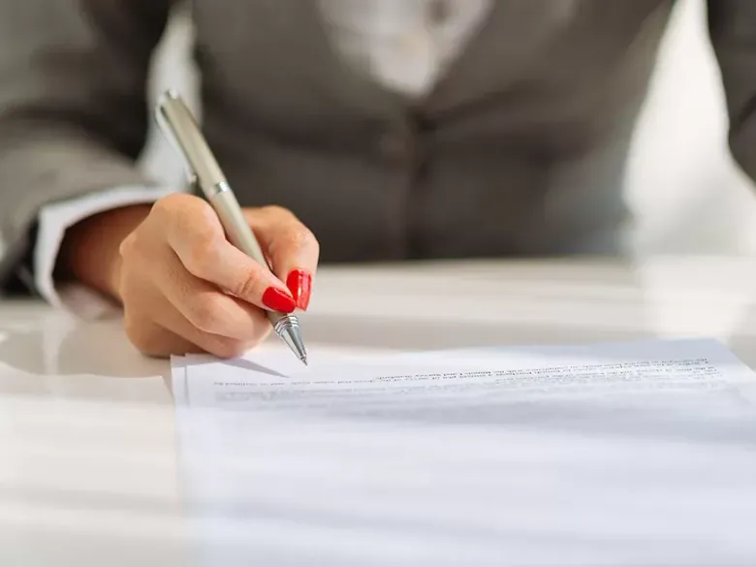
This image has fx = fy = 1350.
From the camera's point of view, is the shirt cuff at pixel (54, 239) more than 40 cm away? Yes or no?
Yes

Identify whichever of the pen at pixel (219, 199) and the surface at (241, 150) lies farther from the camera. Tell me briefly.
Looks like the surface at (241, 150).

Where along the depth axis is the pen barrel at pixel (241, 234), counting from the camera? Tell me briefly.
Approximately 56.7 cm.

Work out how far the pen at pixel (219, 199) is from the pen barrel at pixel (241, 234). Tell me briefly.
approx 2.1 cm

